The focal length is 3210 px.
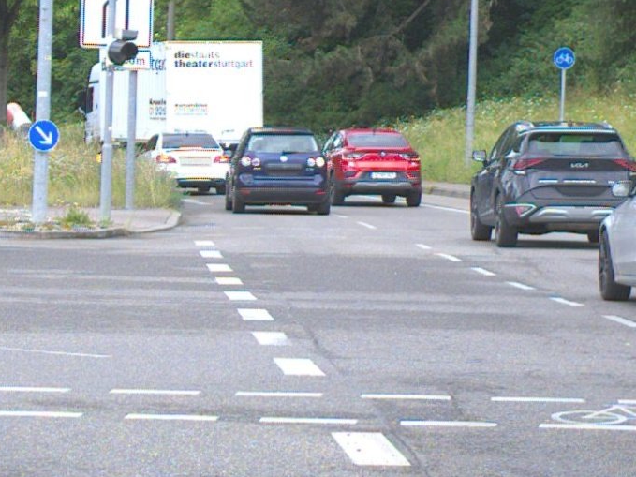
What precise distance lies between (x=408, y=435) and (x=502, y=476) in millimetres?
1835

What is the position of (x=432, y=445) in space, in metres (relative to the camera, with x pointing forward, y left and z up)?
(15.06, -0.53, -0.96)

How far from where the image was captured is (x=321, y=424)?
52.8 feet

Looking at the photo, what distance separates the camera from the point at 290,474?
13675 mm

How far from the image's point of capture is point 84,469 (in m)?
13.8

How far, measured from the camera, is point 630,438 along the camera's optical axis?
619 inches

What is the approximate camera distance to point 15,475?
13.4 metres

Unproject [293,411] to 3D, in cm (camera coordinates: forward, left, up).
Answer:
(1691, 13, -90)

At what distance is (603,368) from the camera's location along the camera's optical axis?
20.7 meters

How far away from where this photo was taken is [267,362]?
68.1 ft

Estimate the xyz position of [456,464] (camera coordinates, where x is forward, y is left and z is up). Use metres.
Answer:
(14.21, -0.61, -0.99)

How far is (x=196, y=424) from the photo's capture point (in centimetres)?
1602

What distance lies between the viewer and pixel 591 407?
17.6 metres
